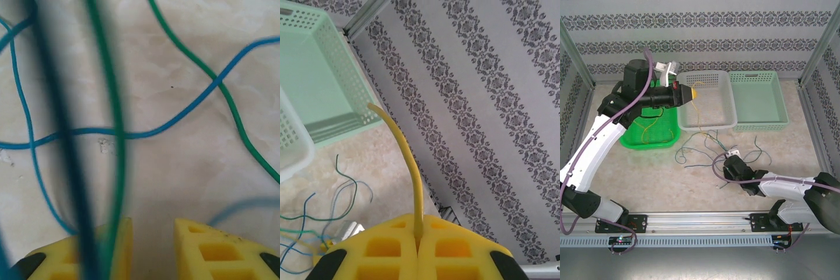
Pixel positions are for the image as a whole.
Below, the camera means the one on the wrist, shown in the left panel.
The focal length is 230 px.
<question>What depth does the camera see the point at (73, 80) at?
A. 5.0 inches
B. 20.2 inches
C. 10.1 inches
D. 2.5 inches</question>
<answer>A. 5.0 inches</answer>
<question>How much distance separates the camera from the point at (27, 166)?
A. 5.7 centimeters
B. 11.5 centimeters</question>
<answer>B. 11.5 centimeters</answer>
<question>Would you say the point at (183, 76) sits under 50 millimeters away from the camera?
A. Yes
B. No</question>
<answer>B. No</answer>
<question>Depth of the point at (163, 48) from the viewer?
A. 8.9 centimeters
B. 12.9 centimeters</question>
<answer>B. 12.9 centimeters</answer>
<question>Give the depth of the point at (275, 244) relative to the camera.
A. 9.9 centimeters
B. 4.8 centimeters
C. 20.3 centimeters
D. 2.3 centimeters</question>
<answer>A. 9.9 centimeters</answer>
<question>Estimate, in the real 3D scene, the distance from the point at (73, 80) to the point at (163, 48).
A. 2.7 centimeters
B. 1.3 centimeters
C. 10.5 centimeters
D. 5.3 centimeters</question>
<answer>D. 5.3 centimeters</answer>
